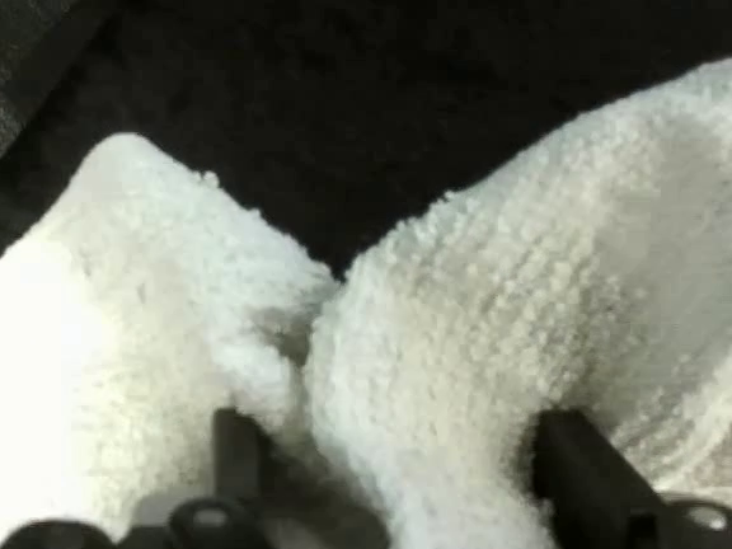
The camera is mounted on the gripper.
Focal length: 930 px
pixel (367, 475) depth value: 13.5 centimeters
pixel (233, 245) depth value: 15.8 centimeters
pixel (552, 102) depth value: 17.1 centimeters
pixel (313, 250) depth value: 17.8 centimeters
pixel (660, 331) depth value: 14.5 centimeters
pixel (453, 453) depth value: 14.0 centimeters
